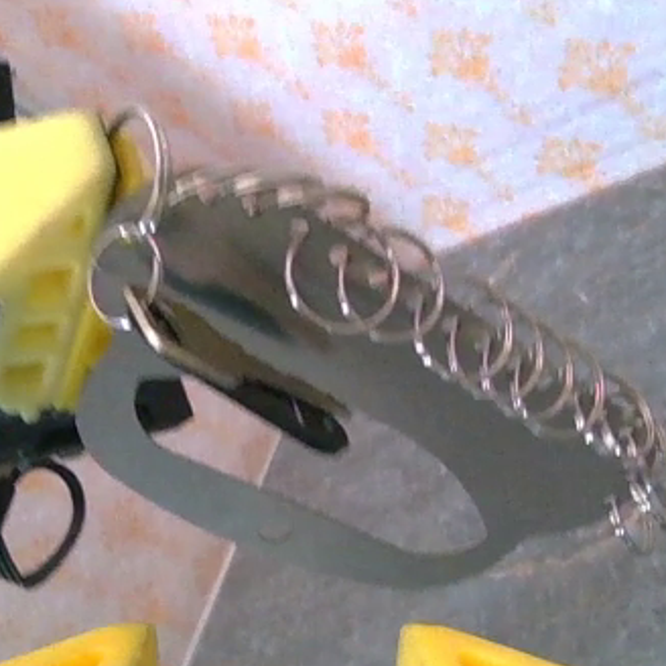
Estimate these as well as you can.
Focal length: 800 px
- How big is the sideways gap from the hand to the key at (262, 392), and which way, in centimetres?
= 0.3 to the left
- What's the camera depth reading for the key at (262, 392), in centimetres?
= 15.8
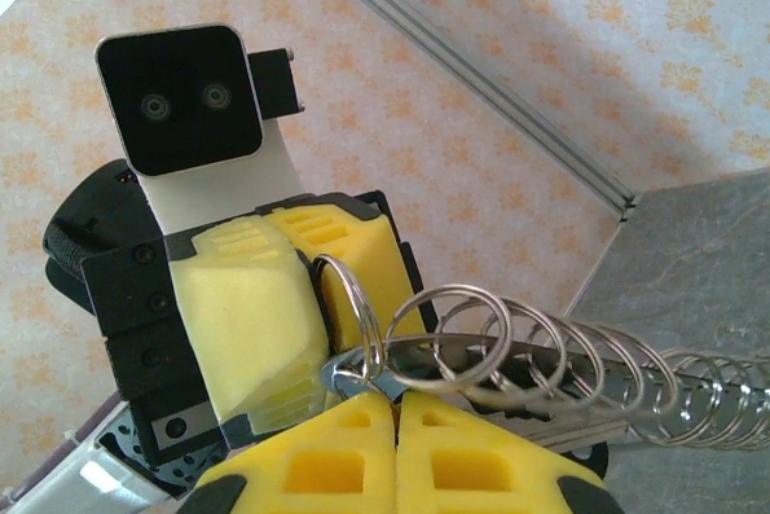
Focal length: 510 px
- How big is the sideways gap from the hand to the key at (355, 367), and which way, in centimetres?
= 0.9 to the left
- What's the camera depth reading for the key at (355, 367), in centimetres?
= 9.1
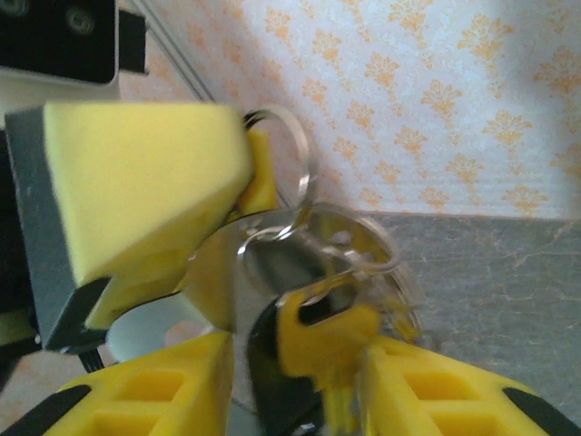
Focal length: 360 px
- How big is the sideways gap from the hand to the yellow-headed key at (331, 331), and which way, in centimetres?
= 0.8 to the right
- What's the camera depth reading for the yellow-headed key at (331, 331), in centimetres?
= 7.6
